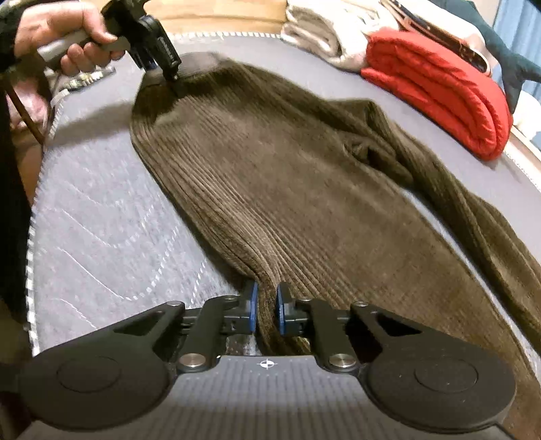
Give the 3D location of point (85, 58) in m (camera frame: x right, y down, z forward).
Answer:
(-0.284, -0.253, 0.254)

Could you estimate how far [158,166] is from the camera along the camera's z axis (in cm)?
28.2

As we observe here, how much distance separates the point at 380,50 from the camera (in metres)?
0.760

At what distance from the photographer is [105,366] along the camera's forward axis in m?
0.046

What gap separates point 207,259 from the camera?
21.9 centimetres

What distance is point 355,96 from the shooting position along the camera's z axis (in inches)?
26.00

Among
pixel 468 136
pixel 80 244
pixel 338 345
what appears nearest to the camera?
pixel 338 345

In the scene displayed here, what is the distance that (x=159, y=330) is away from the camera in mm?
68

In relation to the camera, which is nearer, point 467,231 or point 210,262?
point 210,262

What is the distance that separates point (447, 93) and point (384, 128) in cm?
52.8

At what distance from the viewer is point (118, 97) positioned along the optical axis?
429mm

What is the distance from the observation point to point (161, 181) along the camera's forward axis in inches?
10.62

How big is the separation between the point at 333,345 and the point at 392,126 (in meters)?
0.423

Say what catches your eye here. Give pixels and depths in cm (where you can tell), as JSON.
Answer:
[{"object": "grey quilted mattress", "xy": [101, 230], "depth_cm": 22.2}, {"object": "brown corduroy pants", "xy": [304, 189]}]

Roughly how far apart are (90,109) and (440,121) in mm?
1013

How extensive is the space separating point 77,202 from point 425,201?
0.483 m

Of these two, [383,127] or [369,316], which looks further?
[383,127]

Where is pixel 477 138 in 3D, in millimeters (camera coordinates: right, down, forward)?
(670, -270, 588)
